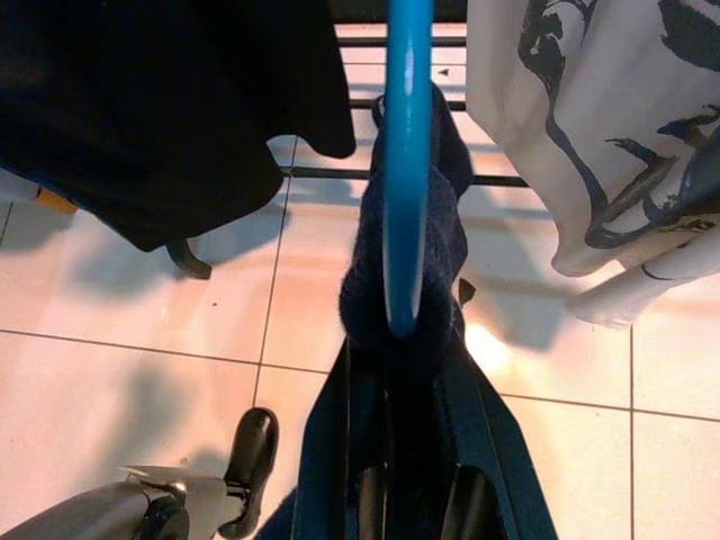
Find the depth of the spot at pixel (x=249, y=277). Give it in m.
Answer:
0.779 m
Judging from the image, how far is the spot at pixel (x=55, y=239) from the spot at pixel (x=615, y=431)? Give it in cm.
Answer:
101.7 cm
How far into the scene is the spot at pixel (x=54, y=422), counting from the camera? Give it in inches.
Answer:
29.7 in
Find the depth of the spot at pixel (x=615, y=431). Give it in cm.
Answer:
65.3 cm
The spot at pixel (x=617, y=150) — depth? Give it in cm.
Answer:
34.6 cm
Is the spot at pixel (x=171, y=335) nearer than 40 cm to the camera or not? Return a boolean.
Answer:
false
